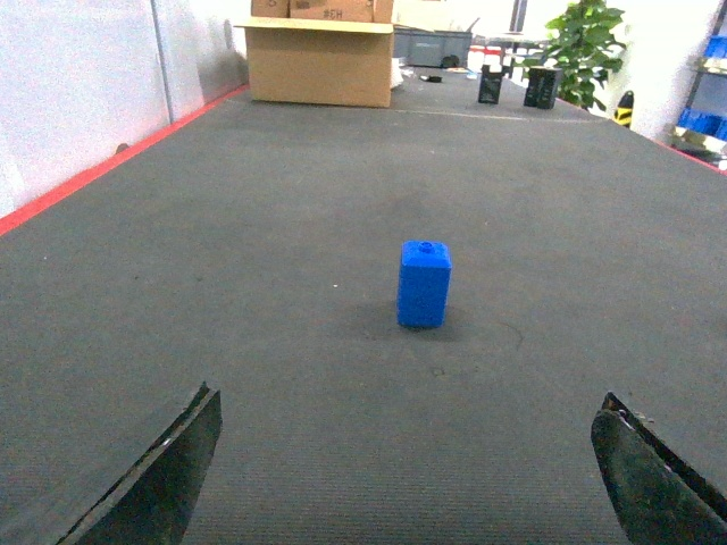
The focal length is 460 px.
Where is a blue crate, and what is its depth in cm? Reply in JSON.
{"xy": [425, 271], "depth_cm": 41.9}
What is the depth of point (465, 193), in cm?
80.8
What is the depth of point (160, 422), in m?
0.084
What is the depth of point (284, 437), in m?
0.335
